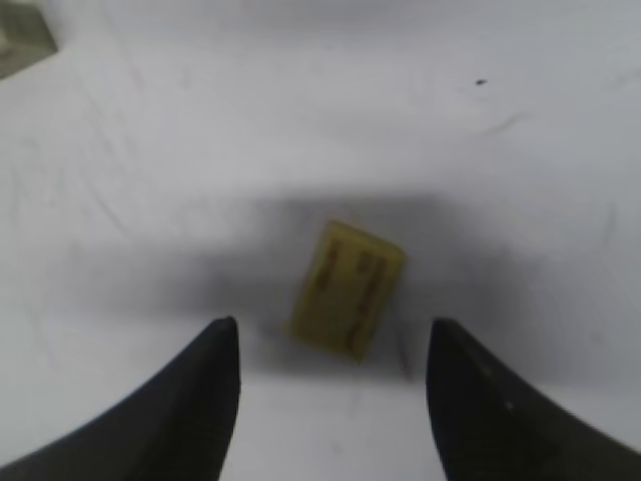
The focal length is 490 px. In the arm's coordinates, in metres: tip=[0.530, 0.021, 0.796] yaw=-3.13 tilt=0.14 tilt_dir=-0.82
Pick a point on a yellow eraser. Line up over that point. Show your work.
Yellow eraser: at (349, 290)
Where the gripper would land: (337, 329)
Error right in the picture ≈ 0.003 m
Error up in the picture ≈ 0.012 m
Picture right, in the arm's axes = (cos(yaw), sin(yaw)) = (cos(-3.13), sin(-3.13)) = (-1.000, -0.012)
Picture up, in the arm's axes = (-sin(yaw), cos(yaw)) = (0.012, -1.000)
Move = error right × picture right + error up × picture up = 0.003 × (-1.000, -0.012) + 0.012 × (0.012, -1.000) = (-0.003, -0.012) m
New position = tip + move = (0.530, 0.021) + (-0.003, -0.012) = (0.527, 0.009) m
Distance to move = √((-0.003)² + (-0.012)²) = 0.012 m
Lined up before moving (within 0.02 m)? 0.012 < 0.02, so yes
